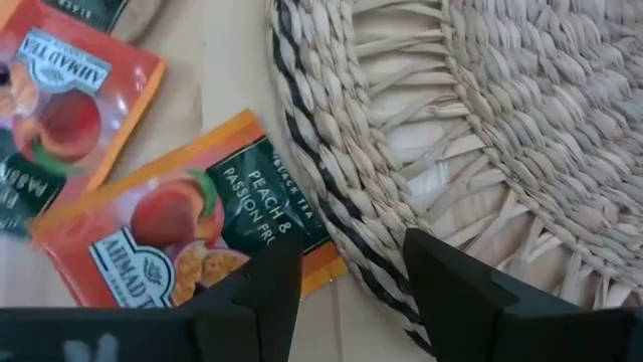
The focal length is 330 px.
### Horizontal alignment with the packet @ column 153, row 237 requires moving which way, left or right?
Left.

